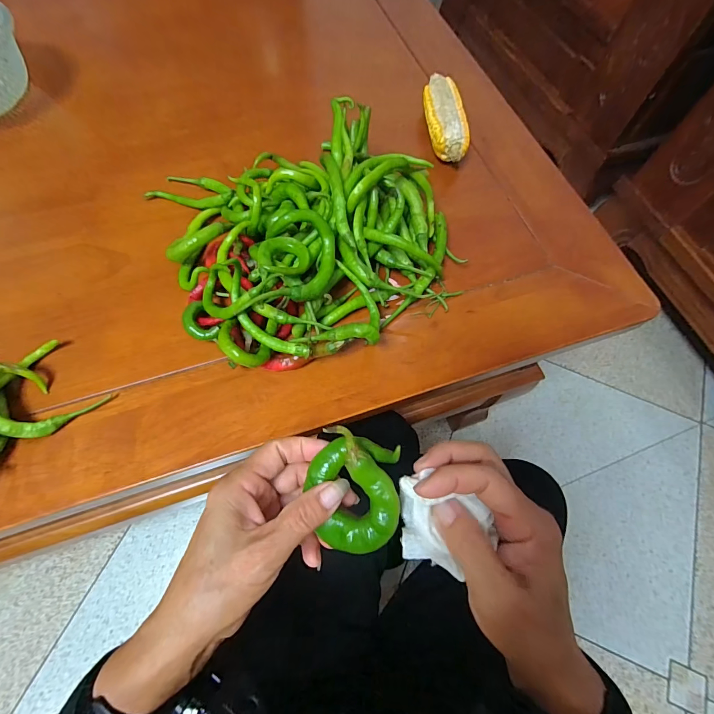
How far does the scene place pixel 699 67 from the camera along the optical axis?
71.8cm

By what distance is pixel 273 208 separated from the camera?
0.362 meters

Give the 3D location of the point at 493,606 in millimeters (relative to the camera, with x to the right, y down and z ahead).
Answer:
(67, 123, 177)

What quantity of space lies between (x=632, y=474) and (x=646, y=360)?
12.50 inches

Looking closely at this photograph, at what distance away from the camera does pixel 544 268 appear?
379 mm

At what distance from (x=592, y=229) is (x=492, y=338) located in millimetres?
192

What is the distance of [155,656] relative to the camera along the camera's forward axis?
0.177m

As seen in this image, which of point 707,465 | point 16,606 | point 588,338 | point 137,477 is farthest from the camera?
point 707,465

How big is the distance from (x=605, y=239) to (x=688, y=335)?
81.4 centimetres

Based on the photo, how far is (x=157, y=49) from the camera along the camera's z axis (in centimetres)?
51.7

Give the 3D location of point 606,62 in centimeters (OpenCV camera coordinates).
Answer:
(60.0, -70.7, 86.4)

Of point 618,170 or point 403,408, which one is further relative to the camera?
point 618,170

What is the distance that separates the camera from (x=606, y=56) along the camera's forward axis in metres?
0.859

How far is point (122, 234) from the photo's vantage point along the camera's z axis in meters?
0.376

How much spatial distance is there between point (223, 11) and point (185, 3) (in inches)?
2.77

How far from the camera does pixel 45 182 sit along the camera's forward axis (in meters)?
0.406

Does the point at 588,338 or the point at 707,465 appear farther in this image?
the point at 707,465

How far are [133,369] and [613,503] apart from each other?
3.234ft

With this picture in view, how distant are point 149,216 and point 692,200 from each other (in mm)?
1059

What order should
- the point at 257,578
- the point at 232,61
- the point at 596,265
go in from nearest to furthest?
the point at 257,578, the point at 596,265, the point at 232,61

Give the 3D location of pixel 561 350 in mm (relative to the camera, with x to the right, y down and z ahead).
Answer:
(194, -7, 342)

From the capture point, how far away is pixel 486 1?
1.098m
